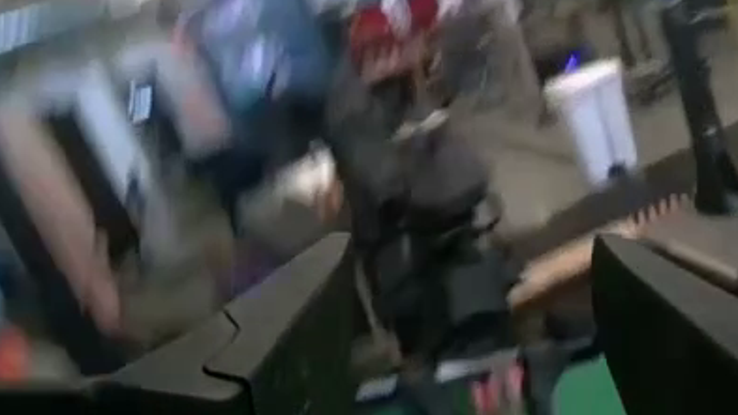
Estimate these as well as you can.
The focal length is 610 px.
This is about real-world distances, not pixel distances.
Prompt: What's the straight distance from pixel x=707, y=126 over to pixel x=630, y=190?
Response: Approximately 66.8 cm.

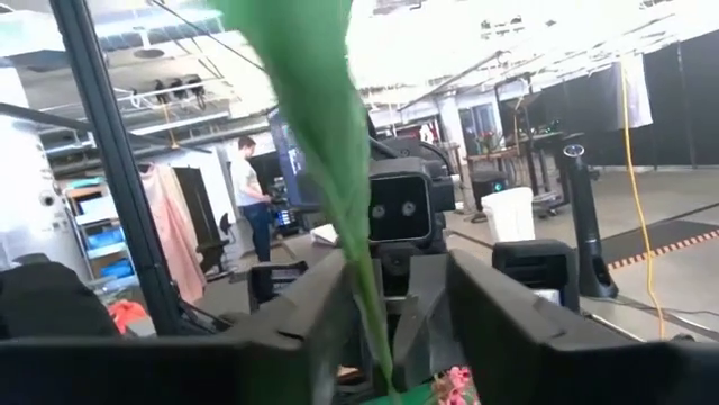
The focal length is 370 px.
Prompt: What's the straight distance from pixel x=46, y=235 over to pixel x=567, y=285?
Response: Approximately 461.5 cm.

